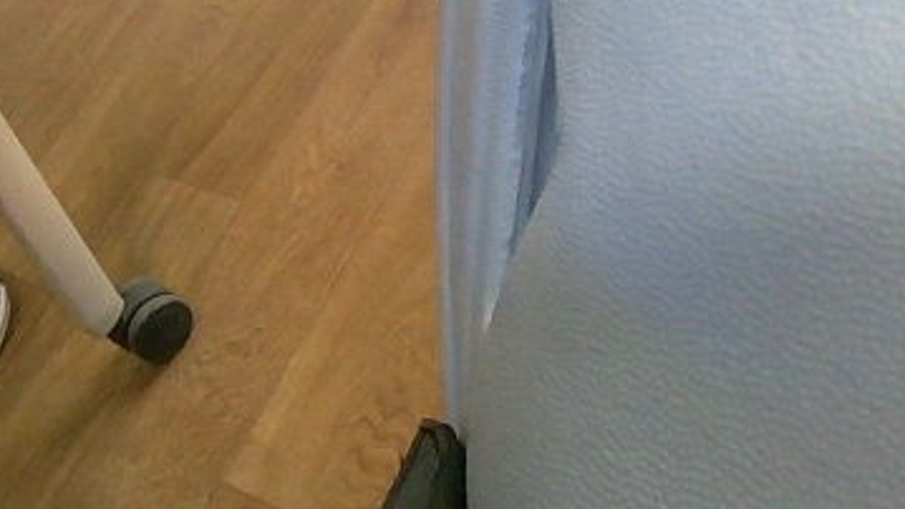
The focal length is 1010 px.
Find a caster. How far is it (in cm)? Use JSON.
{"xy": [152, 328], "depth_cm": 68.4}
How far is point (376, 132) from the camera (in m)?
0.764
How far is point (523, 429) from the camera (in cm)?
7.2
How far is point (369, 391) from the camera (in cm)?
65.2
